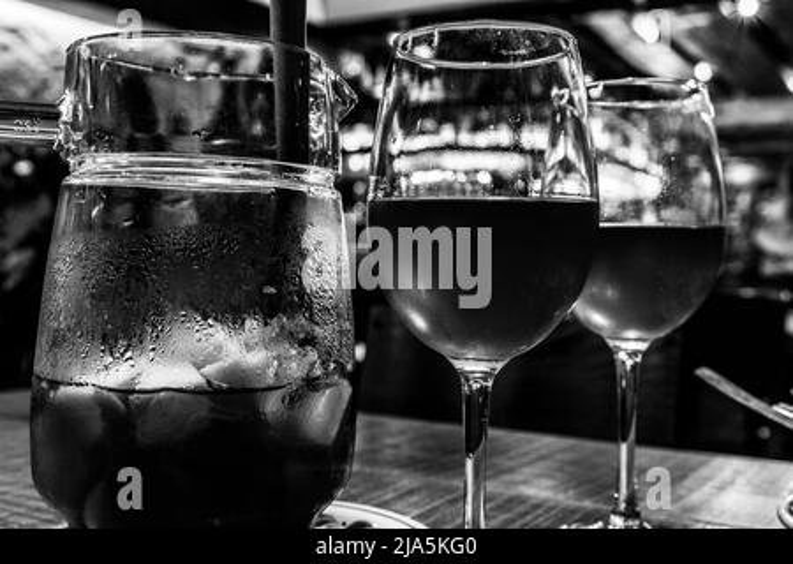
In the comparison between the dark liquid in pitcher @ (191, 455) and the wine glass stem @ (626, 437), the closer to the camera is the dark liquid in pitcher.
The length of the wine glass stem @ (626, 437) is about 80 mm.
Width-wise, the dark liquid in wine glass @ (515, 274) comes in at 78 mm.
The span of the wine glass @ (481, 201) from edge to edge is 82 mm.
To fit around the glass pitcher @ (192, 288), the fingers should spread 103 mm.
